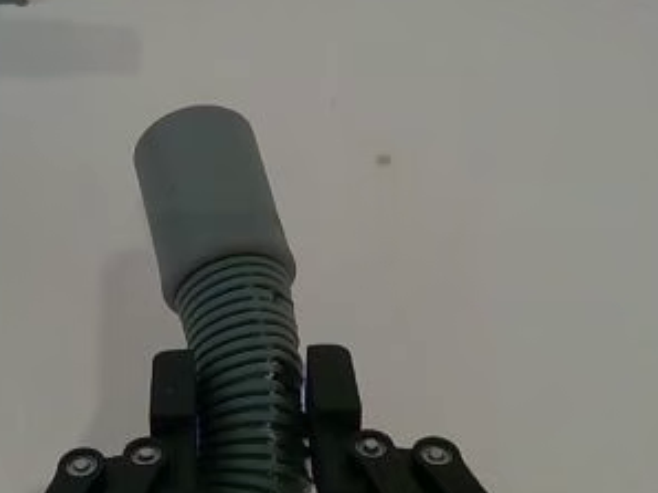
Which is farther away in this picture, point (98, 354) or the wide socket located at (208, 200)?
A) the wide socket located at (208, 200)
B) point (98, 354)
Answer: B
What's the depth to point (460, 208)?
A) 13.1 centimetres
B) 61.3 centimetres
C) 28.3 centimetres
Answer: C
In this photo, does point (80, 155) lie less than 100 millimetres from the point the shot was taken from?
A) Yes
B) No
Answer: B
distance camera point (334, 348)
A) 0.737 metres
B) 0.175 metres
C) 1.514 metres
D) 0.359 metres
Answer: B
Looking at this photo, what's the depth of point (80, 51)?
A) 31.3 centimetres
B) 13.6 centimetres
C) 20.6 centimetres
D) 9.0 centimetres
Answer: A
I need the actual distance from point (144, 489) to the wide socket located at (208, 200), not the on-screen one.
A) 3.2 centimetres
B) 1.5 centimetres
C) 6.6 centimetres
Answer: C
